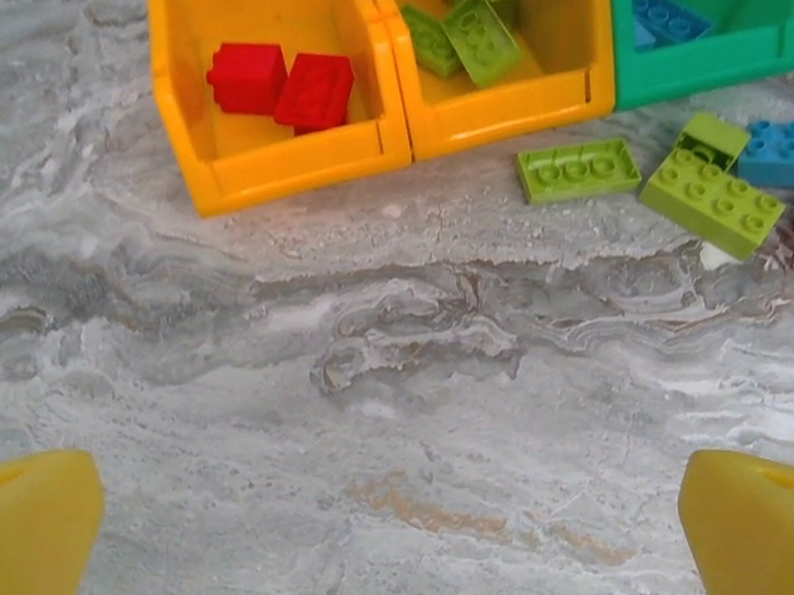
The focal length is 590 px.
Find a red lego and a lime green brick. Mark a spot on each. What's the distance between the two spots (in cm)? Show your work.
Red lego: pixel (246, 75), depth ≈ 35.3 cm
Lime green brick: pixel (712, 203), depth ≈ 30.9 cm
Difference in the image plane ≈ 27.1 cm
Depth difference = 35.3 − 30.9 = 4.4 cm
Distance = √(difference in the image plane² + depth difference²) = √(27.1² + 4.4²) = 27.5 cm
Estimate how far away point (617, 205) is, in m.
0.334
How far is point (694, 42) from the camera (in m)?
0.329
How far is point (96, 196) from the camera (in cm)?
35.6
